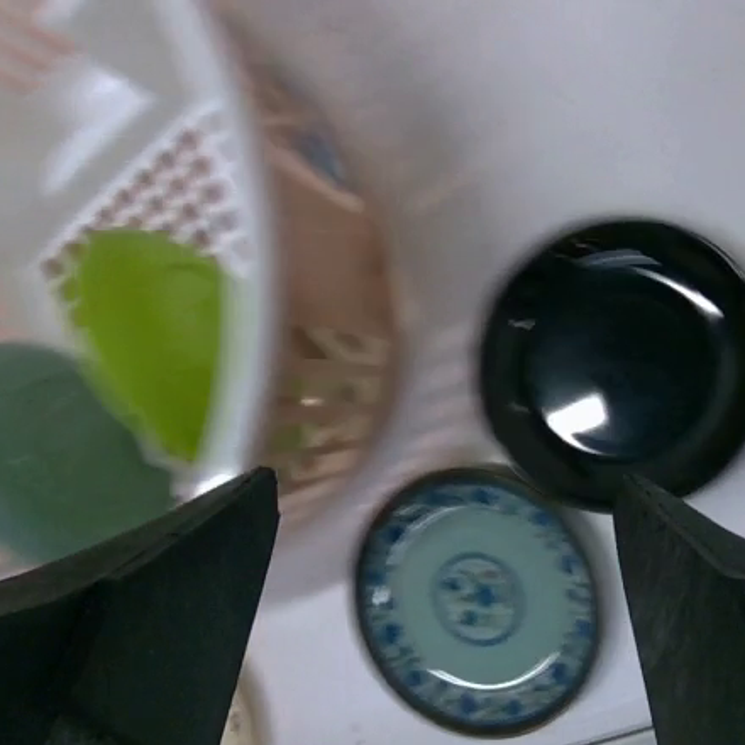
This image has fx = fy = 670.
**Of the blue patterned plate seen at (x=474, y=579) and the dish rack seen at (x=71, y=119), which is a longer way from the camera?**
The dish rack is the more distant one.

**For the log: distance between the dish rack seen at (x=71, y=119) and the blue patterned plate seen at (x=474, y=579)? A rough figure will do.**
The distance is about 0.42 m.

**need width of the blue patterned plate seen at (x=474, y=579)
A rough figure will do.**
Looks like 0.15 m.

